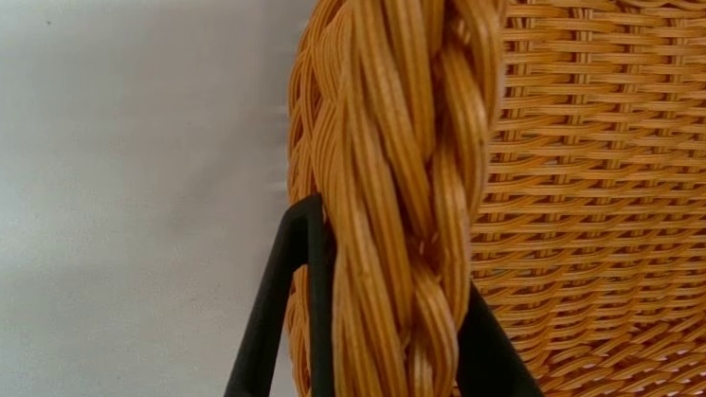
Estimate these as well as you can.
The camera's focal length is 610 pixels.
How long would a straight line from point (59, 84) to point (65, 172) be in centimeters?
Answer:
around 2.2 cm
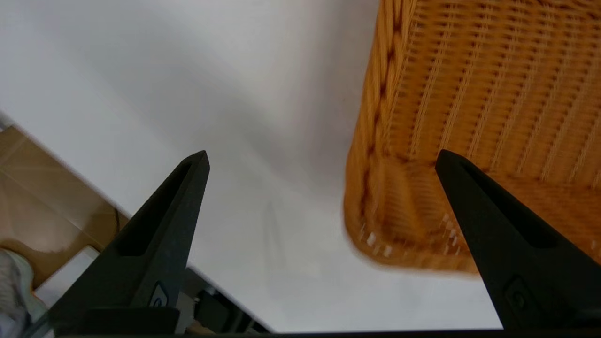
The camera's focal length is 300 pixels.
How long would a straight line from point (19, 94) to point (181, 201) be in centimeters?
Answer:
around 17.8 cm
